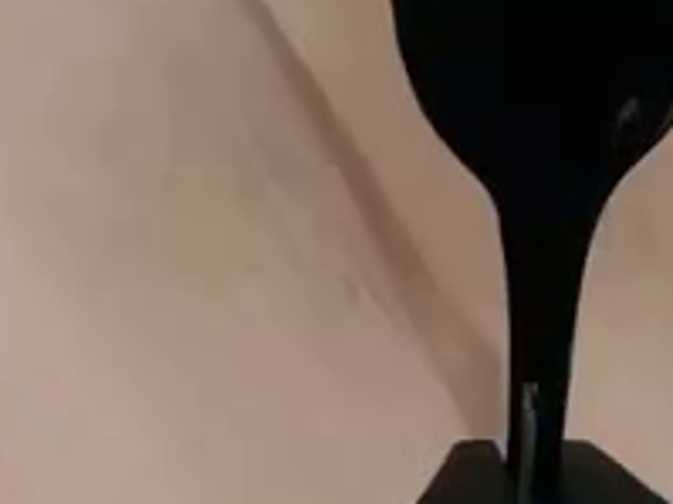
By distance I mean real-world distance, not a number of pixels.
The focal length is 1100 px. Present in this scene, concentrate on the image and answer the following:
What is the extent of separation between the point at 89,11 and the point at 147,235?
1.05 inches

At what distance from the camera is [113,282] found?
0.14m

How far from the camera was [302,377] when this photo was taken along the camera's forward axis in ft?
0.46

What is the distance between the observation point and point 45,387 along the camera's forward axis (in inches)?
5.64

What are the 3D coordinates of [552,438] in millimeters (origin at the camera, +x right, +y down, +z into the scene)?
(20, 17, 96)

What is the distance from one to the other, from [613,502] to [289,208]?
0.06 metres

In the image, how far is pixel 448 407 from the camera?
0.451ft

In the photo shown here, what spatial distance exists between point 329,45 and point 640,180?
0.04m

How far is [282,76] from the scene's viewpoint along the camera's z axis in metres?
0.13

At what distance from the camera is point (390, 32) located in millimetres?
125

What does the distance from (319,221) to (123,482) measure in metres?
0.04

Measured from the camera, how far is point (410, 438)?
0.458 ft

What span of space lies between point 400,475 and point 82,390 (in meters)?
0.04

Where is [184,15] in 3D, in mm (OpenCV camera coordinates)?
(-17, -27, 127)

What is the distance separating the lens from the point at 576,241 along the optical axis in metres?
0.09

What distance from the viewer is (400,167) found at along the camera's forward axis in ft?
0.42

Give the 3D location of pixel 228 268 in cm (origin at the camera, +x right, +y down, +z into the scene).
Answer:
(-1.3, 0.2, 13.6)
